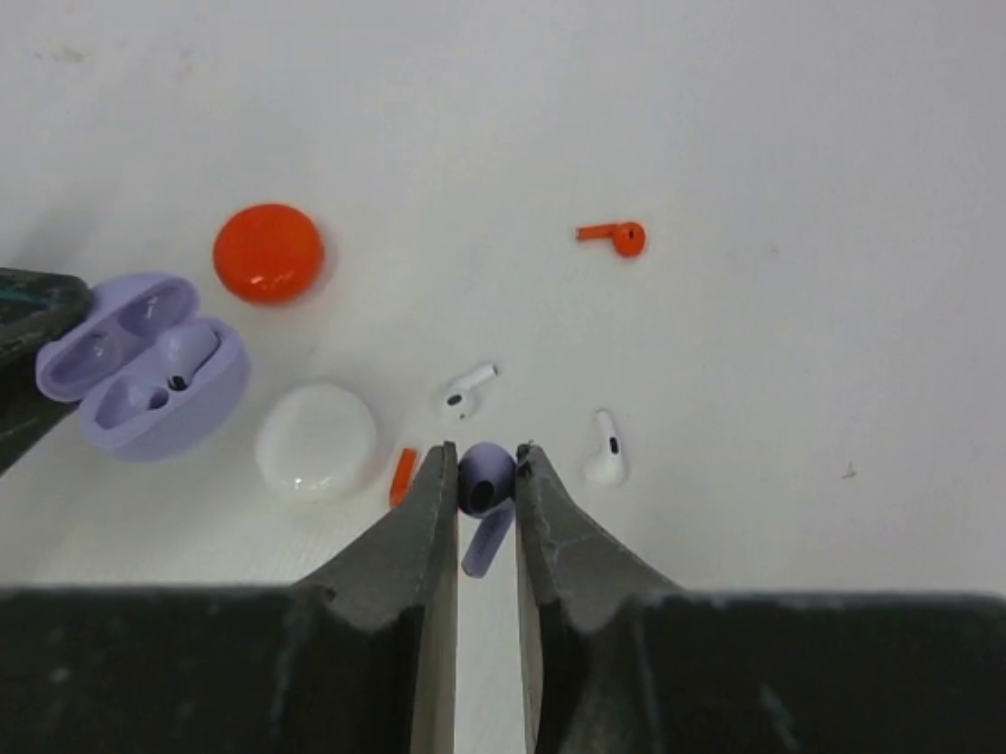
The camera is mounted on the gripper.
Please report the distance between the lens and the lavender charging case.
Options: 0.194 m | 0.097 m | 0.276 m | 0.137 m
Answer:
0.194 m
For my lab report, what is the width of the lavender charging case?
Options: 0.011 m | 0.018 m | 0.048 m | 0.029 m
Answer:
0.048 m
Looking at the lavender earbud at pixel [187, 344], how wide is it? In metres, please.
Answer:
0.014 m.
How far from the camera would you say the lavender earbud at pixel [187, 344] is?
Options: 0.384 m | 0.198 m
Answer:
0.198 m
